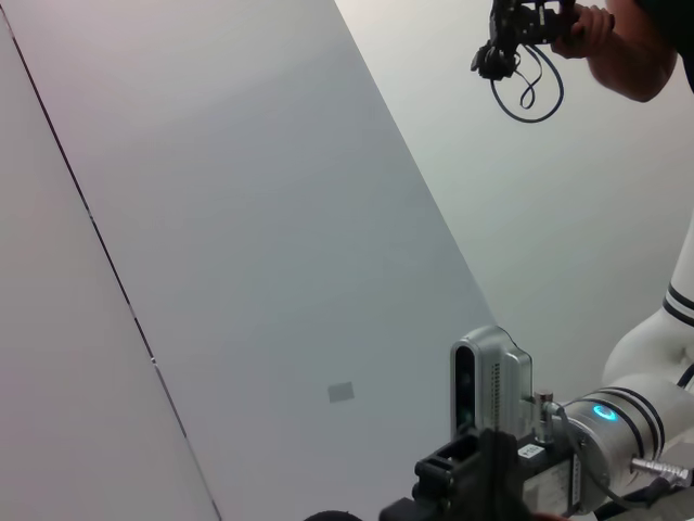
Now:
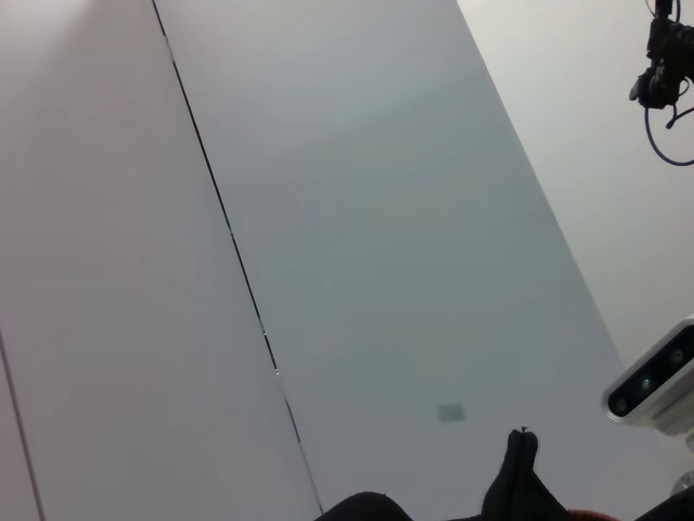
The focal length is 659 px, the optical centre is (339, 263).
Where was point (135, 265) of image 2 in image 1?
out of view
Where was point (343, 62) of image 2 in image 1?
[203, 34]
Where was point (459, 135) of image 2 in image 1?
[330, 110]
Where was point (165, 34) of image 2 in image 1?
out of view
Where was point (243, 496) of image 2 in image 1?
[128, 507]
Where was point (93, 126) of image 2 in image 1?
out of view
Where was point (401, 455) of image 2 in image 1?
[293, 440]
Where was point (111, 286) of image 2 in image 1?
out of view
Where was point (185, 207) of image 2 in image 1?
[37, 199]
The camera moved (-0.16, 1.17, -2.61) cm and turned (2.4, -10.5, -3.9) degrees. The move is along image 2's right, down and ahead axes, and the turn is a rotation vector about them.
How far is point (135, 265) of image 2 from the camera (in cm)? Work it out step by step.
Match in image 1: out of view, so can't triangulate
Depth by eye ≈ 69.1 cm
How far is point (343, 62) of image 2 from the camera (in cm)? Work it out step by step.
Match in image 1: (203, 34)
Lens distortion: small
Without the rotation = (203, 34) rotated by (-2.4, 10.5, 3.9) degrees = (341, 64)
Disparity in x = 341 - 343 = -2 px, too small to triangulate
Depth by eye ≈ 94.4 cm
